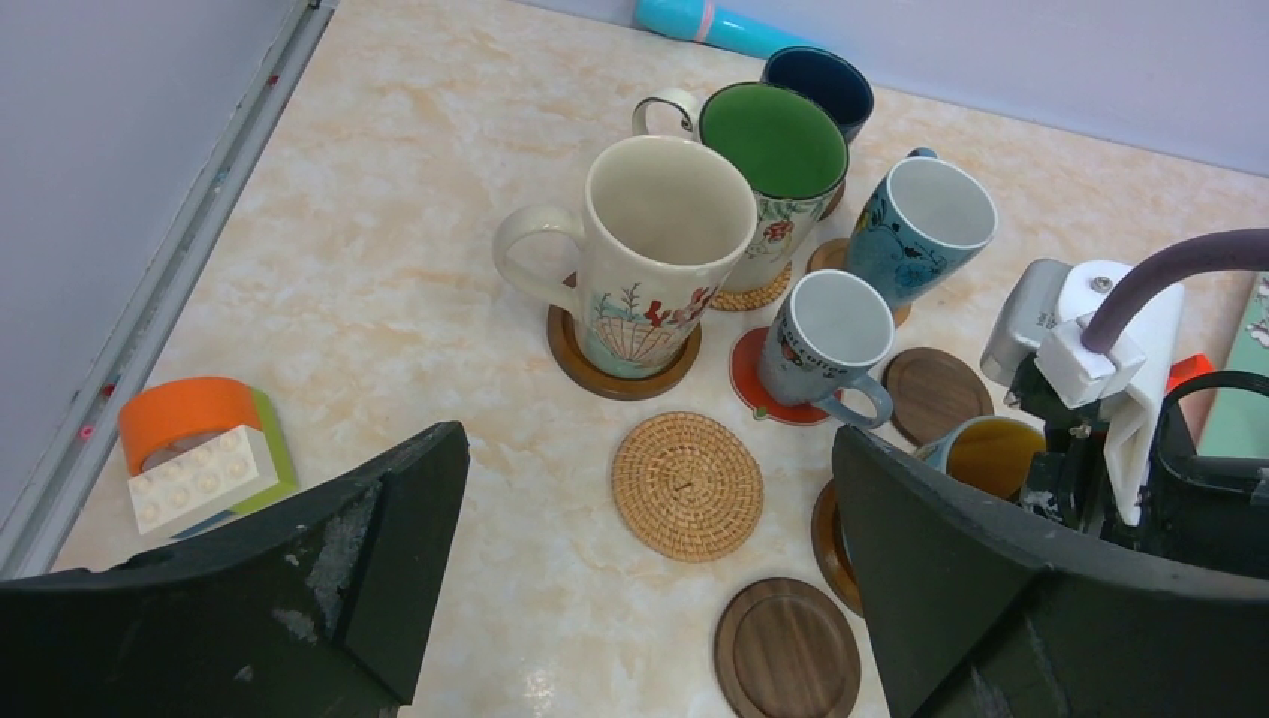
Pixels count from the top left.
1. If this image were projected onto a thin translucent screen, which side of the white studded block at (202, 476) would the dark walnut disc at (786, 651) seem to be on, left or right, to someone standing beside the projector?
right
2. Would moving the white studded block at (202, 476) rightward in the camera view bring it horizontally closer to the dark blue mug at (820, 81)?
yes
